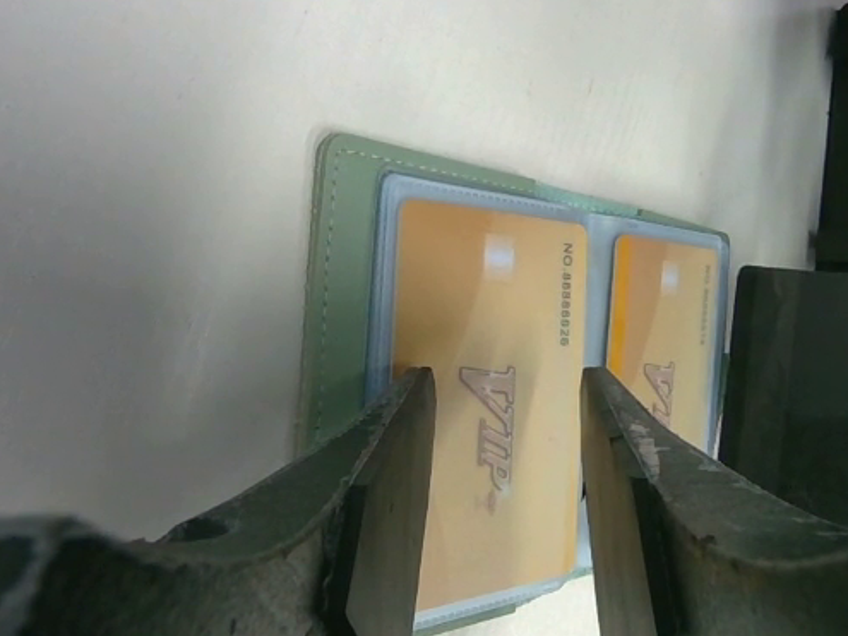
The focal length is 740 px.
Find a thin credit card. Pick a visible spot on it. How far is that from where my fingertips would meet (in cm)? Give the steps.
Where the fingertips would meet: at (503, 385), depth ≈ 14.9 cm
Thin credit card: at (489, 264), depth ≈ 16.5 cm
Forward = object depth - fingertip depth = 16.5 - 14.9 = 1.6 cm
Right of the fingertips ≈ -0.3 cm
Down from the fingertips ≈ -2.5 cm
Straight-line distance = √(forward² + right² + down²) = √(1.6² + (-0.3)² + (-2.5)²) = 3.0 cm
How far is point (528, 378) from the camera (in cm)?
17.5
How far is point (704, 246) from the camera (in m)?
0.227
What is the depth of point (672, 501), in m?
0.081
